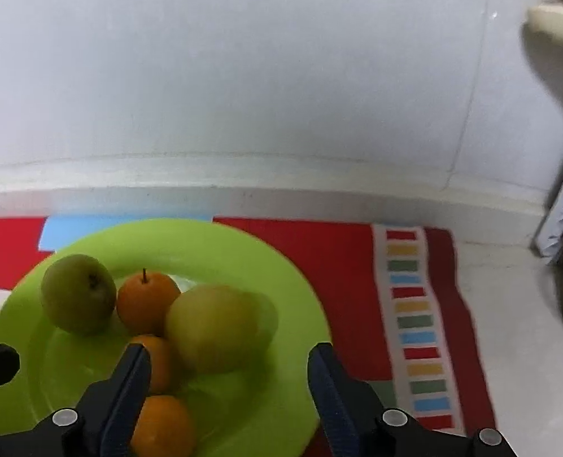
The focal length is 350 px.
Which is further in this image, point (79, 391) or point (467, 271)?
point (467, 271)

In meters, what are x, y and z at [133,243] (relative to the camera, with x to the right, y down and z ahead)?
(-0.111, 0.010, 0.245)

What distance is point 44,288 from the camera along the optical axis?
17.3cm

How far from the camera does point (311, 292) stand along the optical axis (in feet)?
0.70

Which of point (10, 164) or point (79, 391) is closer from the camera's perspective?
point (79, 391)

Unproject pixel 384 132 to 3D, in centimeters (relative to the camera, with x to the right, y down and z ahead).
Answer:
(8.2, -7.5, 25.8)

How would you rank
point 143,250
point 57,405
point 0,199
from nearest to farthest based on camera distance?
point 57,405 → point 143,250 → point 0,199

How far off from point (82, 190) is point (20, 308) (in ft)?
0.39

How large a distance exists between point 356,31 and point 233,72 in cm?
9.2

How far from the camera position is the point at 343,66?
22.6cm

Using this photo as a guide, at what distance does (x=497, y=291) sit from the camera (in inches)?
10.14

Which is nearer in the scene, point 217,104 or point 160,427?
point 160,427

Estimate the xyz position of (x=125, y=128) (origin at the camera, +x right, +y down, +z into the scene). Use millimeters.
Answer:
(-121, -83, 250)

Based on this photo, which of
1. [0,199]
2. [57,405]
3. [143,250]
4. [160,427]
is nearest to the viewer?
[160,427]

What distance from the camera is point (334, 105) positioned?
24.5 centimetres

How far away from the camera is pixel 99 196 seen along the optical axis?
0.27 m

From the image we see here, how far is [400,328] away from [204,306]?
0.14 metres

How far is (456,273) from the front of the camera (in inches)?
10.11

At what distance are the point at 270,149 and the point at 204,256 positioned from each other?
9.8cm

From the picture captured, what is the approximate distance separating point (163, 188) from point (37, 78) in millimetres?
147

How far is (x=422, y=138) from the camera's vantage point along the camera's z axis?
0.26m

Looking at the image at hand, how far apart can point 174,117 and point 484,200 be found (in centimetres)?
27.6

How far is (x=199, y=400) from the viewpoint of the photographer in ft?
0.55
